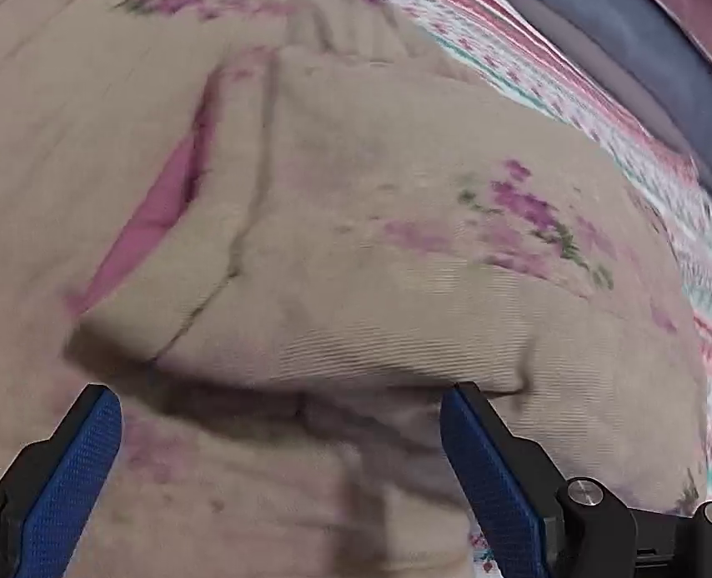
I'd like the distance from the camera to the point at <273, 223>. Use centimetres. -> 13.6 centimetres
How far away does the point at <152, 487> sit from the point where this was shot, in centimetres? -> 11.5 centimetres
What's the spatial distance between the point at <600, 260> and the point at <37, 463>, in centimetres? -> 18.4 centimetres
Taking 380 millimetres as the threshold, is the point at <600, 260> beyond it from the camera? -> No
